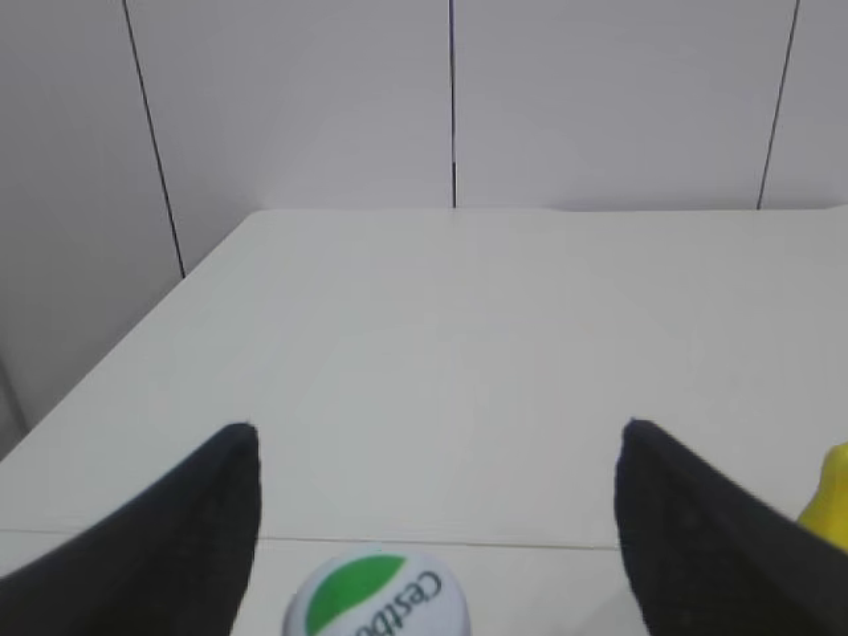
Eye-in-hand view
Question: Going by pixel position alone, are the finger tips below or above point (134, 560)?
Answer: Above

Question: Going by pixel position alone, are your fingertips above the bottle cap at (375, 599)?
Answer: Yes

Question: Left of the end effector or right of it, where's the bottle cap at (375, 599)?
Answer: Left

